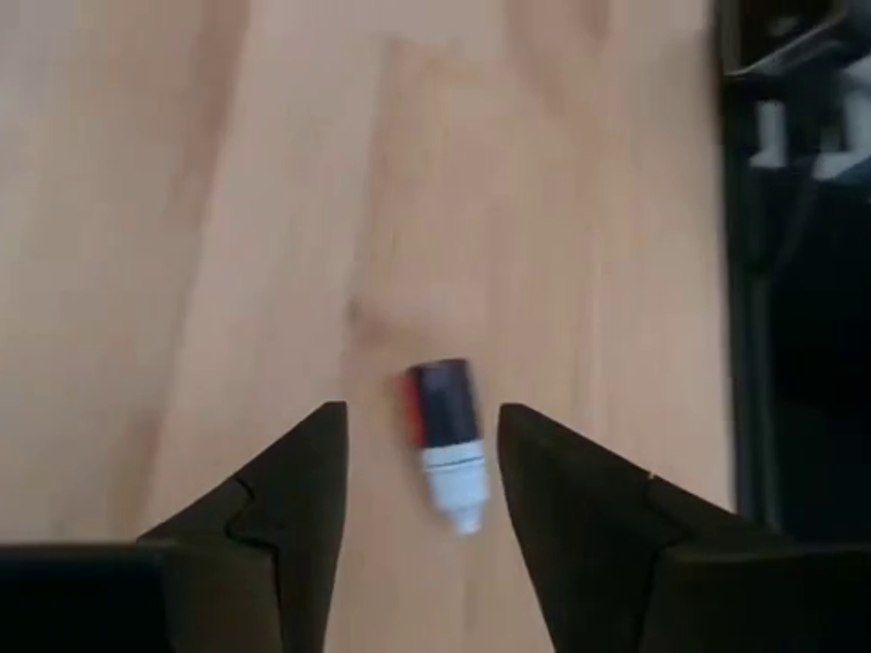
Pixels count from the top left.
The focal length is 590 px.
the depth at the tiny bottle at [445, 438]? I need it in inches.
6.5 inches
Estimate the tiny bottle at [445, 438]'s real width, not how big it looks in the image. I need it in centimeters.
1.8 centimeters
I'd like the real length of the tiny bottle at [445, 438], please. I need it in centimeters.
5.1 centimeters
